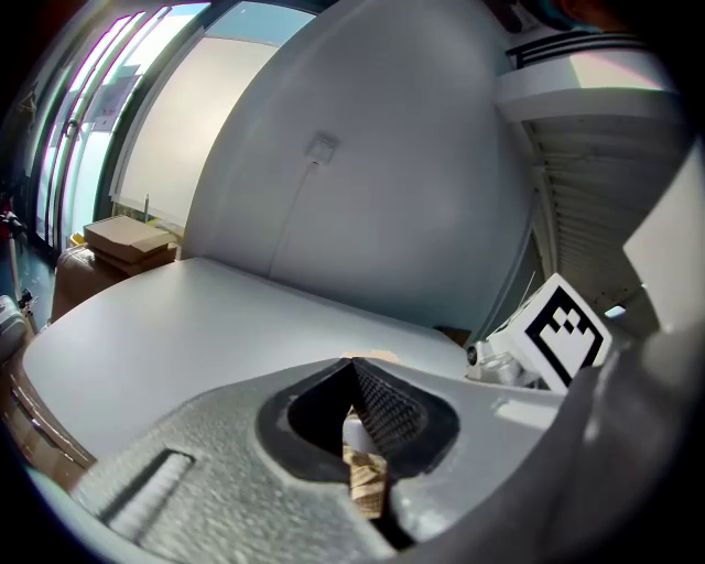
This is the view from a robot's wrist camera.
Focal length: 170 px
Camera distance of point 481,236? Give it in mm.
956 mm
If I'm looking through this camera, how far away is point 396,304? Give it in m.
0.861 m
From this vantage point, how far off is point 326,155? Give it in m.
0.522 m
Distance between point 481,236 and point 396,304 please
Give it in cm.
79.6 cm
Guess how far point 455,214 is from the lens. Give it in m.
0.810 m
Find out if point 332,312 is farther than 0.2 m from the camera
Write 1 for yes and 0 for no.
1
